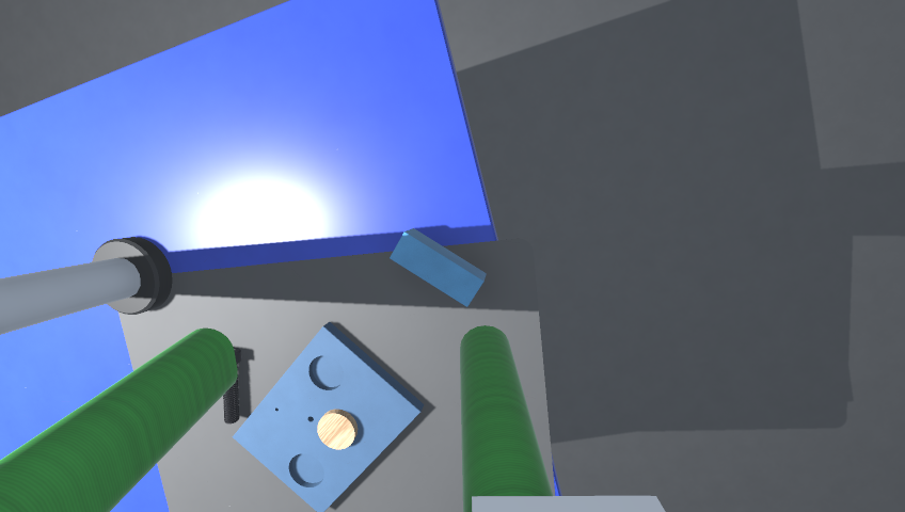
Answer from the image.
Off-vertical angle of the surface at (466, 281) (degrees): 90
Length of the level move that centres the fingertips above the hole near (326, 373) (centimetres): 21.8
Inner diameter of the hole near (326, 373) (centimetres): 4.1
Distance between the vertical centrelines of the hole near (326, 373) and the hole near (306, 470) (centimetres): 12.9
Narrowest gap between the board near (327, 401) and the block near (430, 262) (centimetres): 11.5
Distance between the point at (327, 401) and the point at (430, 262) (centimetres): 20.9
